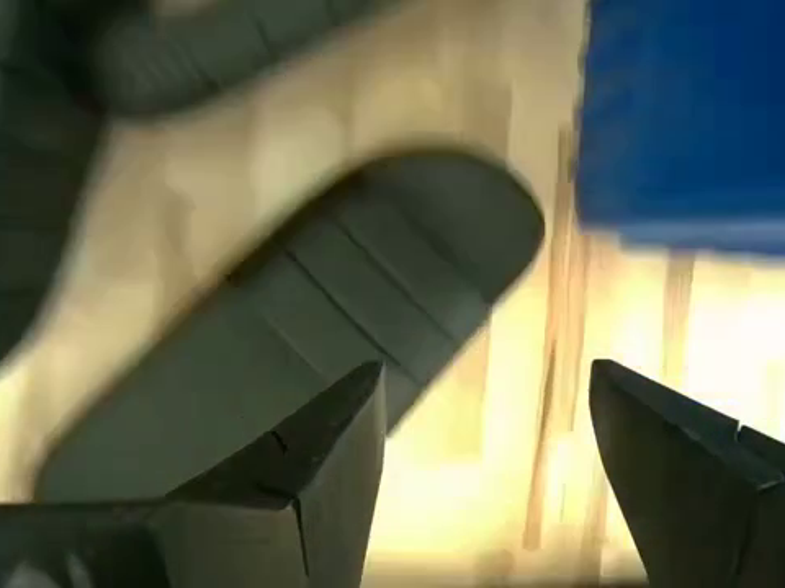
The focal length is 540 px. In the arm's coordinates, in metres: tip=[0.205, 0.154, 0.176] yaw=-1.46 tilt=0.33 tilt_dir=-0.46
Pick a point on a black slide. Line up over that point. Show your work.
Black slide: pixel (375, 283)
Where the gripper would land: (420, 306)
Gap right in the picture ≈ -0.020 m
Gap up in the picture ≈ 0.010 m
Picture right, in the arm's axes = (cos(yaw), sin(yaw)) = (cos(-1.46), sin(-1.46)) = (0.111, -0.994)
Picture up, in the arm's axes = (-sin(yaw), cos(yaw)) = (0.994, 0.111)
Move = gap right × picture right + gap up × picture up = -0.020 × (0.111, -0.994) + 0.010 × (0.994, 0.111) = (0.008, 0.021) m
Target = tip + move = (0.205, 0.154) + (0.008, 0.021) = (0.213, 0.175) m
Distance to move = √(0.008² + 0.021²) = 0.022 m
Lined up already (within 0.02 m)? 0.022 ≥ 0.02, so no
